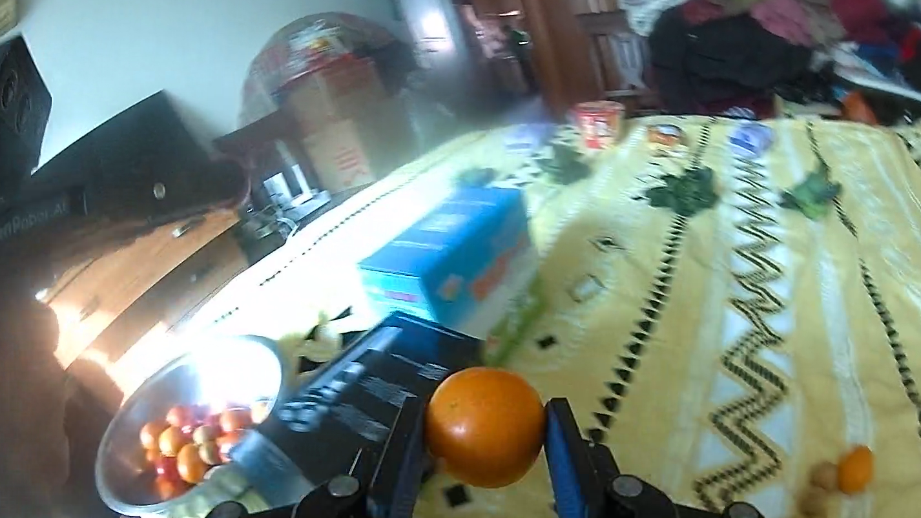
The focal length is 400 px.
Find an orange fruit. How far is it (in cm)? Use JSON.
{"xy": [484, 417], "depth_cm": 10.6}
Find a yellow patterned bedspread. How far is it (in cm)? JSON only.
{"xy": [745, 341], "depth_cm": 32.8}
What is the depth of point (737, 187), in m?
0.609
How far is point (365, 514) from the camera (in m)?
0.072
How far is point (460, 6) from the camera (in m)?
2.399
